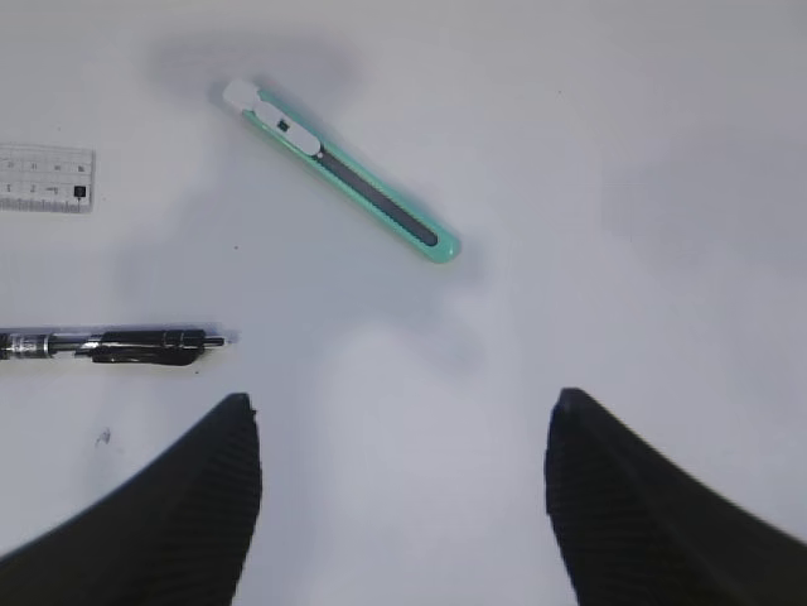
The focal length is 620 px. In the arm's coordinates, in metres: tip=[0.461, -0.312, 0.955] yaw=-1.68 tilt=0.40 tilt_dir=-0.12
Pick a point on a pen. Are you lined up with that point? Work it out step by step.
Pen: pixel (169, 347)
Going straight down, the gripper lands at: (391, 324)
Offset right in the picture: about -0.098 m
Offset up in the picture: about -0.008 m
Picture right, in the arm's axes = (cos(yaw), sin(yaw)) = (cos(-1.68), sin(-1.68)) = (-0.109, -0.994)
Picture up, in the arm's axes = (-sin(yaw), cos(yaw)) = (0.994, -0.109)
Move = offset right * picture right + offset up * picture up = -0.098 * (-0.109, -0.994) + (-0.008) * (0.994, -0.109) = (0.003, 0.098) m
New position = tip + move = (0.461, -0.312) + (0.003, 0.098) = (0.464, -0.214) m
Distance to move = sqrt(0.003^2 + 0.098^2) = 0.098 m
Lined up (within 0.02 m)? 0.098 >= 0.02, so no
